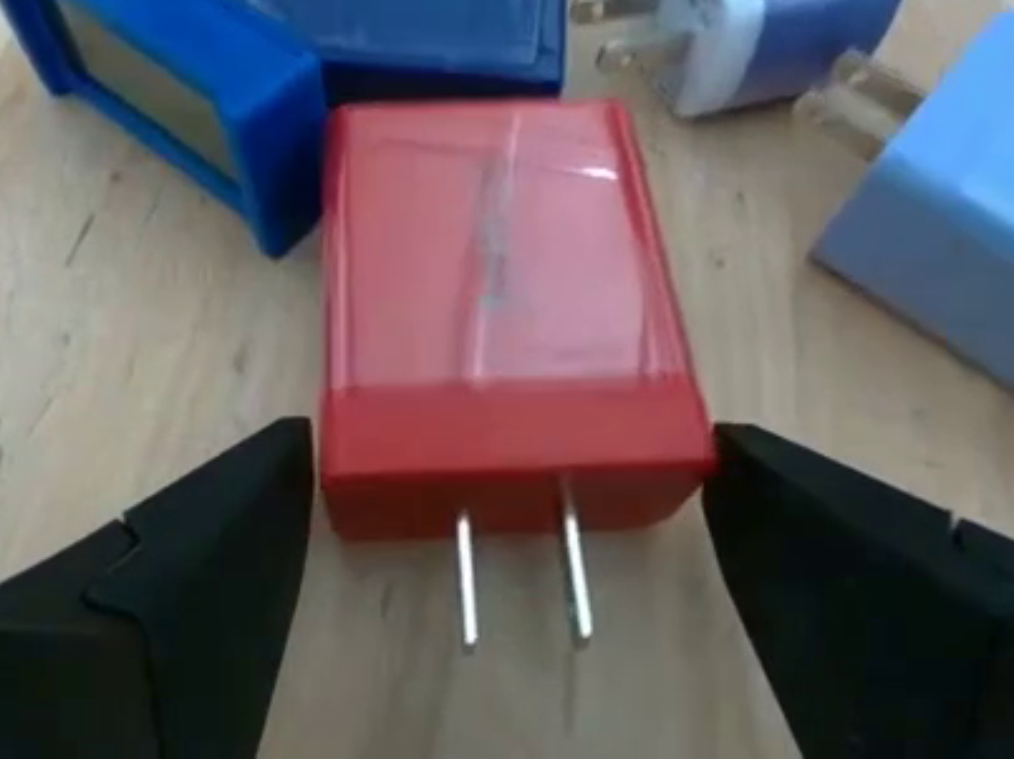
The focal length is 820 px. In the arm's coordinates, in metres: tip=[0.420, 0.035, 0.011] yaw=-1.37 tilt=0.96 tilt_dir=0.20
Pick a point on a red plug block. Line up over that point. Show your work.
Red plug block: pixel (513, 318)
Where the gripper would land: (505, 449)
Error right in the picture ≈ 0.000 m
Error up in the picture ≈ 0.009 m
Picture right, in the arm's axes = (cos(yaw), sin(yaw)) = (cos(-1.37), sin(-1.37)) = (0.199, -0.980)
Picture up, in the arm's axes = (-sin(yaw), cos(yaw)) = (0.980, 0.199)
Move = error right × picture right + error up × picture up = 0.000 × (0.199, -0.980) + 0.009 × (0.980, 0.199) = (0.009, 0.002) m
Target = tip + move = (0.420, 0.035) + (0.009, 0.002) = (0.429, 0.037) m
Distance to move = √(0.009² + 0.002²) = 0.009 m
Lined up to begin with (within 0.02 m)? 0.009 < 0.02, so yes
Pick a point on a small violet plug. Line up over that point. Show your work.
Small violet plug: pixel (752, 3)
Where the gripper would land: (505, 449)
Error right in the picture ≈ 0.041 m
Error up in the picture ≈ 0.066 m
Picture right, in the arm's axes = (cos(yaw), sin(yaw)) = (cos(-1.37), sin(-1.37)) = (0.199, -0.980)
Picture up, in the arm's axes = (-sin(yaw), cos(yaw)) = (0.980, 0.199)
Move = error right × picture right + error up × picture up = 0.041 × (0.199, -0.980) + 0.066 × (0.980, 0.199) = (0.073, -0.027) m
Target = tip + move = (0.420, 0.035) + (0.073, -0.027) = (0.493, 0.008) m
Distance to move = √(0.073² + (-0.027)²) = 0.078 m
Lined up to begin with (within 0.02 m)? 0.078 ≥ 0.02, so no
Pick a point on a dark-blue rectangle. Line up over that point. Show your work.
Dark-blue rectangle: pixel (402, 3)
Where the gripper would land: (505, 449)
Error right in the picture ≈ -0.015 m
Error up in the picture ≈ 0.077 m
Picture right, in the arm's axes = (cos(yaw), sin(yaw)) = (cos(-1.37), sin(-1.37)) = (0.199, -0.980)
Picture up, in the arm's axes = (-sin(yaw), cos(yaw)) = (0.980, 0.199)
Move = error right × picture right + error up × picture up = -0.015 × (0.199, -0.980) + 0.077 × (0.980, 0.199) = (0.072, 0.030) m
Target = tip + move = (0.420, 0.035) + (0.072, 0.030) = (0.492, 0.065) m
Distance to move = √(0.072² + 0.030²) = 0.078 m
Lined up to begin with (within 0.02 m)? 0.078 ≥ 0.02, so no
